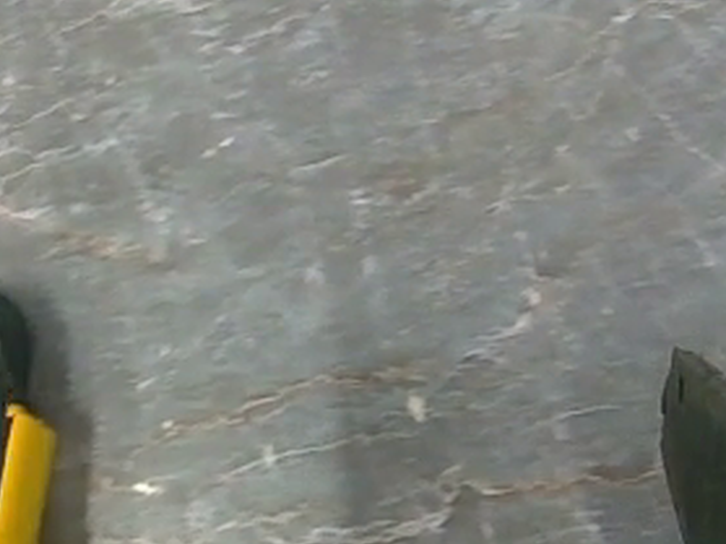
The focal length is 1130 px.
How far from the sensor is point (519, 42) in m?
0.249

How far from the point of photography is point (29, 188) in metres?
0.260

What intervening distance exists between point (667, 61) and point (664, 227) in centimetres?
3.7

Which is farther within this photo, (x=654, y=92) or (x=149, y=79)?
(x=149, y=79)

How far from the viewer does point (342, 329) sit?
0.784 ft

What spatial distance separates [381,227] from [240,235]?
3.1cm

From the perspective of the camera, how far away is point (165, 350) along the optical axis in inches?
9.62

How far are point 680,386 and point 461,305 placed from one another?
9.3cm

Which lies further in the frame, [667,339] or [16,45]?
[16,45]

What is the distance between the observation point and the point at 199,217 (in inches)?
9.88

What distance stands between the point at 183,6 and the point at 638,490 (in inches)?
5.90

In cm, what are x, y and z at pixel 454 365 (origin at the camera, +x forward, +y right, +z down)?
(23.3, 1.9, 1.9)

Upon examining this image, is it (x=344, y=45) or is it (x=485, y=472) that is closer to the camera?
(x=485, y=472)

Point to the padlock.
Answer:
(16, 493)

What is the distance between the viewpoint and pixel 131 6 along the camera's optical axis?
26.8cm

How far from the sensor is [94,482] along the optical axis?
0.239m

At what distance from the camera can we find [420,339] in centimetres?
23.6

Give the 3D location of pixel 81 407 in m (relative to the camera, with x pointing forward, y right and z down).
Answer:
(0.244, -0.061, 0.029)
